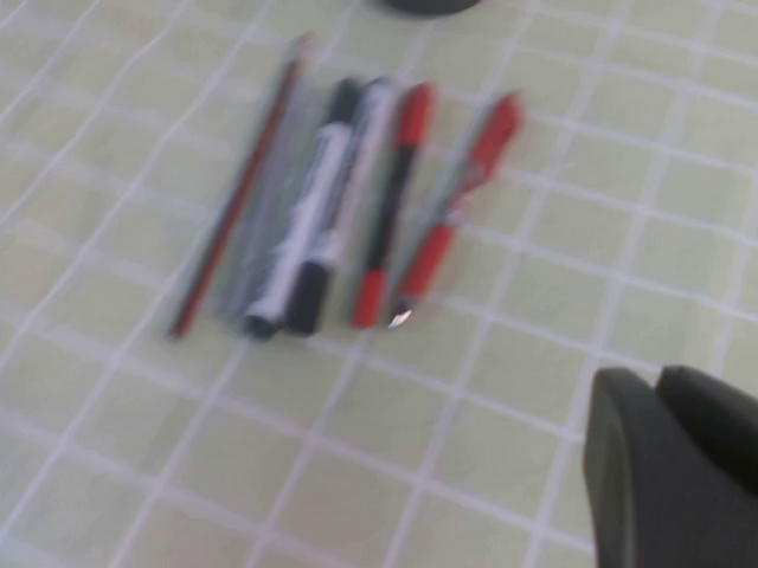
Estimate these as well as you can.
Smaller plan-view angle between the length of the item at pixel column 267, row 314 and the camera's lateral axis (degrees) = 75 degrees
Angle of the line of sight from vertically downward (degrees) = 31 degrees
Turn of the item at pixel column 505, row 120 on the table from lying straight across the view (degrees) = 62 degrees
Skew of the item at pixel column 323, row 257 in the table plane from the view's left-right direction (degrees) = 76 degrees
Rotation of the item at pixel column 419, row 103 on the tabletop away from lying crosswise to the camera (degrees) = 78 degrees
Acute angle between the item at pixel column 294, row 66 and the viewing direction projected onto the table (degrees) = 17 degrees
